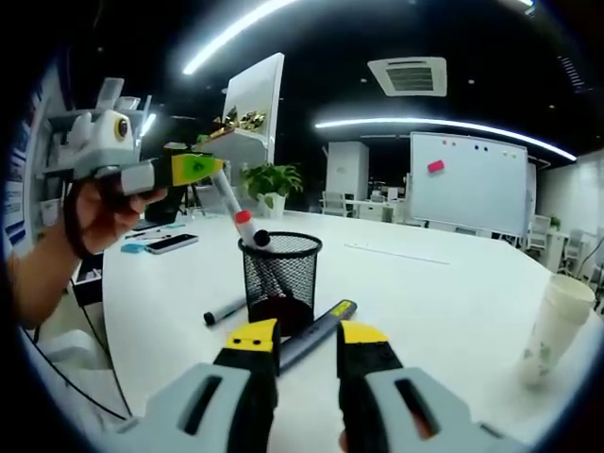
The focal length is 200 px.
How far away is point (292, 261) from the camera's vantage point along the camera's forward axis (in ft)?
0.566

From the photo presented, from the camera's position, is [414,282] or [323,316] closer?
[323,316]

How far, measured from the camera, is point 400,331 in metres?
0.192

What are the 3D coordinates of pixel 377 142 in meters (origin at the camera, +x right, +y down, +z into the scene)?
(2.101, -2.678, 5.701)

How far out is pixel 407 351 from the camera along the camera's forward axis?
157 millimetres

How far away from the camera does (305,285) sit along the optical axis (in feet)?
0.614

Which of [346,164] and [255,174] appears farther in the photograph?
[346,164]

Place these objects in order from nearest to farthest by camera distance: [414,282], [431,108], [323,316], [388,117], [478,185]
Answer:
[323,316] → [414,282] → [478,185] → [431,108] → [388,117]

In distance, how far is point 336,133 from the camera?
5363 millimetres

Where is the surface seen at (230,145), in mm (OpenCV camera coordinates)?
(-612, -617, 1336)

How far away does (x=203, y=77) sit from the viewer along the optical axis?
2135 mm

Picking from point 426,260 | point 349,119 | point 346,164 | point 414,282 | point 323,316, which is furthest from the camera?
point 346,164

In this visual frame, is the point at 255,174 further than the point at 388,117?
No

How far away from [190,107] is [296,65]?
2463 mm

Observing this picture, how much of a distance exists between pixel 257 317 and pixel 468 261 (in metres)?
0.545

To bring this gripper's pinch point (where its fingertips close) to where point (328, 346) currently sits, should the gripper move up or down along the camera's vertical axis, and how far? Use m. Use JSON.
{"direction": "down", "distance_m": 0.067}

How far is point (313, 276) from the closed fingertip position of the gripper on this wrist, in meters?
0.071

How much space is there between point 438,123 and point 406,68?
6.568ft

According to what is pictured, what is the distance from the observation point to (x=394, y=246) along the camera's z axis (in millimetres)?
567

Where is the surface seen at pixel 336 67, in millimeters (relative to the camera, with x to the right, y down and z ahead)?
(358, -2264, 2131)

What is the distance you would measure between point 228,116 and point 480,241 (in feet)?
5.228

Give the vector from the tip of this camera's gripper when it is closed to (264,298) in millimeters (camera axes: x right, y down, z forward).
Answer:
(-57, 15, 54)

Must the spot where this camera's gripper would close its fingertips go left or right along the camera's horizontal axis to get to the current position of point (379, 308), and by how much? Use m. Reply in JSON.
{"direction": "right", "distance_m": 0.084}

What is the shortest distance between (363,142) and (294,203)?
295.2 centimetres

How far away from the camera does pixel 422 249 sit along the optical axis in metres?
0.541

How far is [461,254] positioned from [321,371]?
57.8 cm

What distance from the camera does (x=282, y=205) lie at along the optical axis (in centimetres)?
110.9
